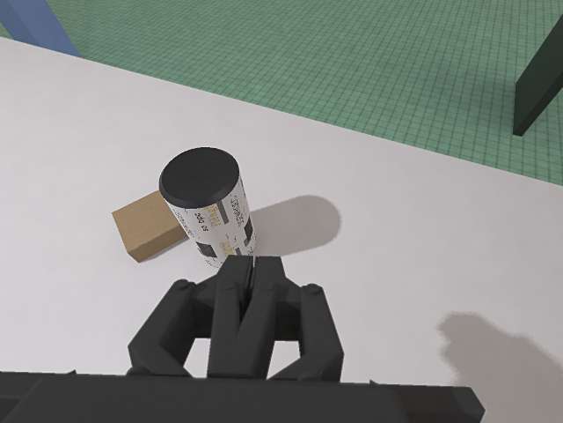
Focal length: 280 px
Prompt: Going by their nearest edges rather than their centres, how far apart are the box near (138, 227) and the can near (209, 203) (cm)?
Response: 0.5 centimeters

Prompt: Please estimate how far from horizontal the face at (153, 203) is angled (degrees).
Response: 0°

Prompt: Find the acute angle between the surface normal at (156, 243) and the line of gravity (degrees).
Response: 89°

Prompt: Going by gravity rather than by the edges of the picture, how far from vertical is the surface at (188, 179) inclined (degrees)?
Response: 90°

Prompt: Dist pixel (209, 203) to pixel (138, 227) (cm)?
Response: 14.8 centimeters

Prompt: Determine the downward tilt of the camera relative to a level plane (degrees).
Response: 55°

